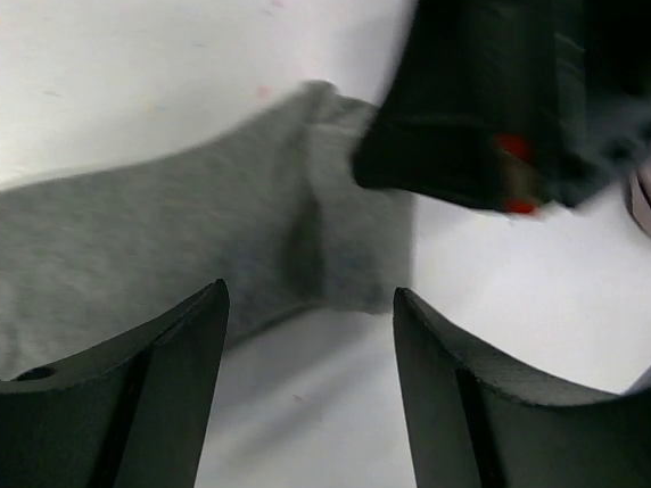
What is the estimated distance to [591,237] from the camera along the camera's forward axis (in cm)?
27.1

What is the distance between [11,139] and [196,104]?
0.218 ft

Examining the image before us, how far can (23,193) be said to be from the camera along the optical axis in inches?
6.16

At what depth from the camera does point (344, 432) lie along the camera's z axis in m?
0.202

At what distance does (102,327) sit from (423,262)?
5.73 inches

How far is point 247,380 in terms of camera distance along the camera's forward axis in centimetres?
18.6

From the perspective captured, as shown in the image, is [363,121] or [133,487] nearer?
[133,487]

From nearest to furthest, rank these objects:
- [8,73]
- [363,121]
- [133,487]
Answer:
[133,487]
[8,73]
[363,121]

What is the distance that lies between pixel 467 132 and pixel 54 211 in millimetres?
144

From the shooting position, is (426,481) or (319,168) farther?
(319,168)

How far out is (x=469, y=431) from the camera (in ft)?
0.229

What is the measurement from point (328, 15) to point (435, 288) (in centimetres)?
14.1

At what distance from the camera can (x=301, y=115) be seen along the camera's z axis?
19.9 cm

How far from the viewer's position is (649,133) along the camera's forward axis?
0.364 feet

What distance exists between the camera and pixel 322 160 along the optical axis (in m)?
0.197

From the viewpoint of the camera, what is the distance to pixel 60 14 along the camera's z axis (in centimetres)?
16.3

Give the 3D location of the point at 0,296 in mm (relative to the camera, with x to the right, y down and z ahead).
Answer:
(-112, 18, 153)

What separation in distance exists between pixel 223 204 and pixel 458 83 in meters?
0.102

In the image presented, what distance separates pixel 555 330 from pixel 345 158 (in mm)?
166

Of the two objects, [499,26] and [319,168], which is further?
[319,168]

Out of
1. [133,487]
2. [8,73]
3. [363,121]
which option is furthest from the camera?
[363,121]

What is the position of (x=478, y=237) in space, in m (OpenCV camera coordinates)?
(0.081, -0.004, 0.236)

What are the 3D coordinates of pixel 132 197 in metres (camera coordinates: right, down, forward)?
(-0.074, -0.018, 0.170)
